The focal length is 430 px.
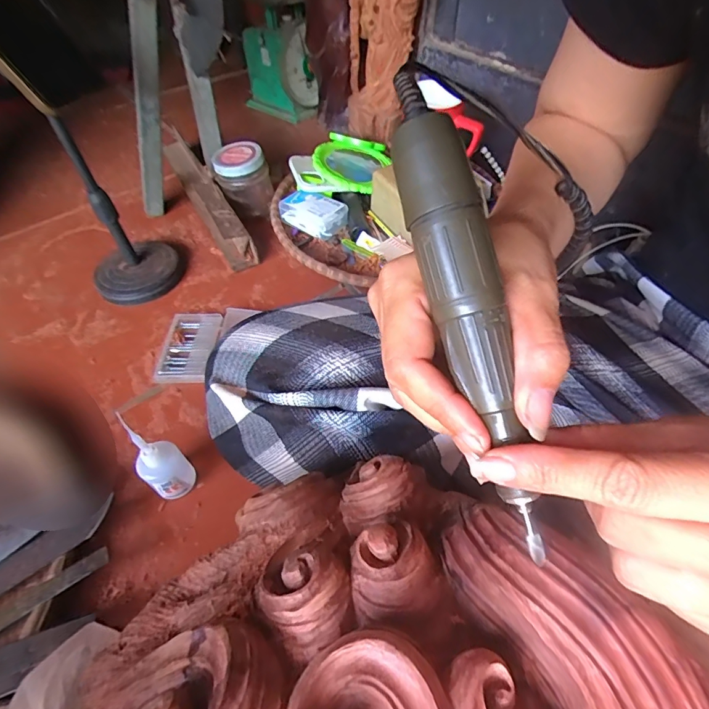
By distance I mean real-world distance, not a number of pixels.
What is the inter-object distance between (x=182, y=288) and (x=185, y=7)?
0.302 metres

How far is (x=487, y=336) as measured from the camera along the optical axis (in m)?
0.153

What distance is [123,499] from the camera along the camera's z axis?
39.4 cm

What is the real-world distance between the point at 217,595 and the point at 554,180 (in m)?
0.278

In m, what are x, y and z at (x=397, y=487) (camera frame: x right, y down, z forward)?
(0.021, 0.064, 0.207)

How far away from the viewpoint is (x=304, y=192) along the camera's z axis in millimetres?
610

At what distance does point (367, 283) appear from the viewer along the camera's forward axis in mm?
543

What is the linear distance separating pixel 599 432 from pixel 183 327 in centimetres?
46.6

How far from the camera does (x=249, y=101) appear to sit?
0.863 m

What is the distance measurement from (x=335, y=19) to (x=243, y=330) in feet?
1.971

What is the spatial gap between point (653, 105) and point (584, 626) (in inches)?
12.10

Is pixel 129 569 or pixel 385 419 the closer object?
pixel 385 419

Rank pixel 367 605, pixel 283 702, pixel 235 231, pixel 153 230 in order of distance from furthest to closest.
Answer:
pixel 153 230
pixel 235 231
pixel 367 605
pixel 283 702

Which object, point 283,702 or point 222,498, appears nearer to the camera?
point 283,702

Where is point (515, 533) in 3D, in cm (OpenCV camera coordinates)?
(6.6, 7.4, 17.8)

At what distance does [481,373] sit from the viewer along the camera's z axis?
0.155 meters

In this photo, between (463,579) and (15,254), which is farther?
(15,254)

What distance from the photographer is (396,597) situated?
0.540 feet

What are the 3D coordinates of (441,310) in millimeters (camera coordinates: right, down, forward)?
(32, -16, 159)

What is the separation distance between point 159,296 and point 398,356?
0.472 meters

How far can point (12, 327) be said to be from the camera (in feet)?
1.699

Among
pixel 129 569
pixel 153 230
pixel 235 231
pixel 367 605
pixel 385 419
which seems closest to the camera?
pixel 367 605

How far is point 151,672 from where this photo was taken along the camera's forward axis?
157mm
